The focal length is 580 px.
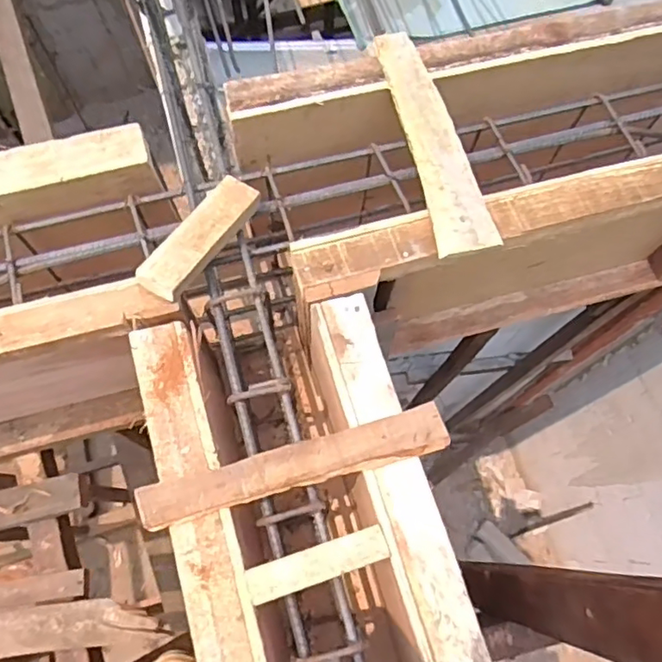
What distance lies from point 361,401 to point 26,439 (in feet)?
2.144

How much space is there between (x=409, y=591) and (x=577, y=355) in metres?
1.930

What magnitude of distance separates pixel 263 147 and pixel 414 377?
144.8 cm

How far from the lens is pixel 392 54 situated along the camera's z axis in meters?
0.817

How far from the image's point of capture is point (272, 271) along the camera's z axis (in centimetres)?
113.4

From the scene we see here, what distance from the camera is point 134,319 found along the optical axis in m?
0.711

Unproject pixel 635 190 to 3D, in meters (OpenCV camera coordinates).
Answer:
(0.414, -0.192, 0.792)

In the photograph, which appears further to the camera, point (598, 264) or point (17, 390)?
point (598, 264)

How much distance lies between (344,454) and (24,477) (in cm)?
67.4

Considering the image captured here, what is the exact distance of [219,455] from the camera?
0.662m

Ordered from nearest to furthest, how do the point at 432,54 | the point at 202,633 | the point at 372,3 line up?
1. the point at 202,633
2. the point at 432,54
3. the point at 372,3

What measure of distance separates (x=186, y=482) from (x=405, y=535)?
244 mm

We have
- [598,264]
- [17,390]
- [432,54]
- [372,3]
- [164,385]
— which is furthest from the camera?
[372,3]

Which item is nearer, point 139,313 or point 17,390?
point 139,313

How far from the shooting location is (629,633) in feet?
1.675

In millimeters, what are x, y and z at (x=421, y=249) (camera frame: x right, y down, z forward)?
(116, -105, 753)

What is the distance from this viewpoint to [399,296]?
1.079 m

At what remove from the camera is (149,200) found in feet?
2.752

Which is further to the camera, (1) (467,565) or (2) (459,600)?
(1) (467,565)

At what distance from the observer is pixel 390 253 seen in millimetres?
756

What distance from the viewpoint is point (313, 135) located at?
2.901ft

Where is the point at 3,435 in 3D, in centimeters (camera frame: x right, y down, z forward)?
(-56.7, 18.1, 100.6)

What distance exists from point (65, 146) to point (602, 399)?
7.762 ft
